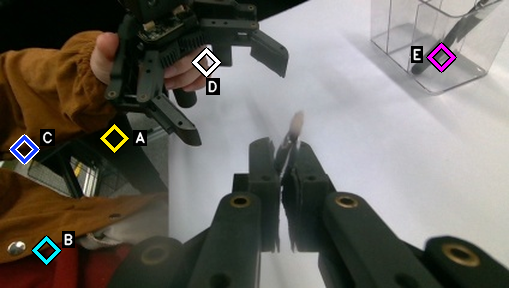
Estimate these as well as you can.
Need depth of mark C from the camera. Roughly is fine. 37 centimeters
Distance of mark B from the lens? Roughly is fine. 29 centimeters
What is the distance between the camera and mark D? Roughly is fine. 25 centimeters
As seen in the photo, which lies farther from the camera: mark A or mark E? mark A
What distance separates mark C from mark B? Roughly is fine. 17 centimeters
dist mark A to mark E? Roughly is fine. 47 centimeters
